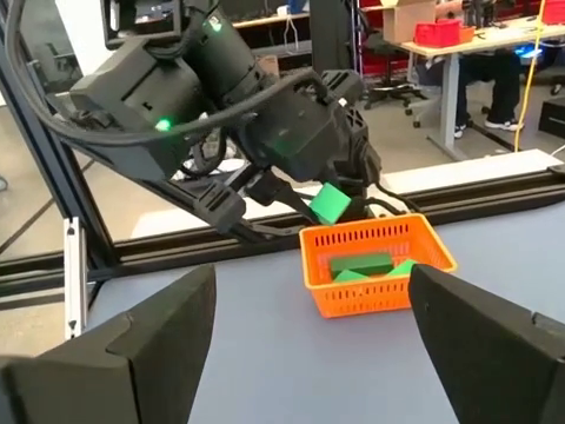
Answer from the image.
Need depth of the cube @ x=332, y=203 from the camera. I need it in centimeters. 36.3
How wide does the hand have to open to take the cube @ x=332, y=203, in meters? 0.032
